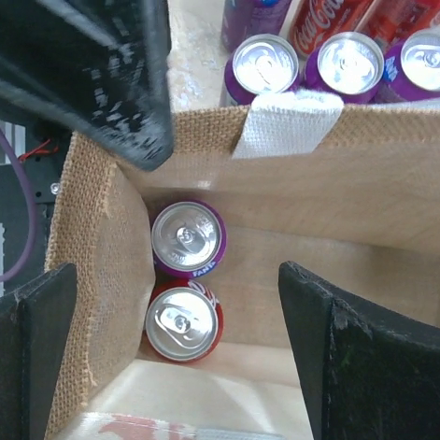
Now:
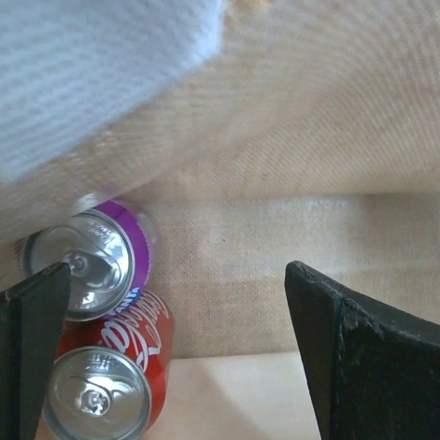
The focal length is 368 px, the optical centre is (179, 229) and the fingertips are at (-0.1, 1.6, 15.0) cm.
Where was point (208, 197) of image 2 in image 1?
[260, 227]
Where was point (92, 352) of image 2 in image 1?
[184, 291]
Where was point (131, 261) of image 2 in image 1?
[218, 243]
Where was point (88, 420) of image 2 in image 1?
[175, 336]
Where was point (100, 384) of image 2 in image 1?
[186, 312]
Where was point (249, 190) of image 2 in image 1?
[289, 228]
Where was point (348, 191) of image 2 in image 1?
[357, 240]
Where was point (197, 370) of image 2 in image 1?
[230, 350]
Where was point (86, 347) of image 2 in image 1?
[180, 287]
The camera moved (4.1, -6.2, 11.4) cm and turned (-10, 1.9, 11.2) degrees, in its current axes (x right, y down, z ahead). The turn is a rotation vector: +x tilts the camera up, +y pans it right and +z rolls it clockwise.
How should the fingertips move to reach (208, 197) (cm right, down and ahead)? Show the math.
In image 1: (260, 227)
Lens distortion: small
With the camera's turn undone = (260, 227) rotated by (10, -1.9, -11.2) degrees = (241, 148)
Parallax in y = 148 - 197 = -49 px
Pixels from centre = 148 - 229 = -81 px
Depth = (focal length × move down - pixels from centre × move ahead) / parallax = (368 × (-6.2) - (-81) × 11.4) / (-49) = (-2281.6 - (-923.4)) / (-49) = -1358.2 / (-49) = 27.7 cm
Right of the camera = (x - centre x) × depth / focal length = (208 - 179) × 27.7 / 368 = 2.2 cm
Down from the camera = (y - centre y) × depth / focal length = (197 - 229) × 27.7 / 368 = -2.4 cm
From the fingertips = (right, down, depth) - fingertips = (2.2, -2.4, 27.7) - (-0.1, 1.6, 15.0) = (2.3, -4.0, 12.7) cm
Would closing now pinch that exact spot? no
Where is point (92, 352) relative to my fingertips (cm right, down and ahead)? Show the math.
In image 1: (184, 291)
Lens distortion: small
With the camera's turn undone = (184, 291) rotated by (10, -1.9, -11.2) degrees = (177, 226)
Parallax in y = 226 - 352 = -126 px
Pixels from centre = 226 - 229 = -3 px
Depth = (focal length × move down - pixels from centre × move ahead) / parallax = (368 × (-6.2) - (-3) × 11.4) / (-126) = (-2281.6 - (-34.2)) / (-126) = -2247.4 / (-126) = 17.8 cm
Right of the camera = (x - centre x) × depth / focal length = (92 - 179) × 17.8 / 368 = -4.2 cm
Down from the camera = (y - centre y) × depth / focal length = (352 - 229) × 17.8 / 368 = 5.9 cm
From the fingertips = (right, down, depth) - fingertips = (-4.2, 5.9, 17.8) - (-0.1, 1.6, 15.0) = (-4.1, 4.3, 2.8) cm
Would closing now pinch that exact spot? no
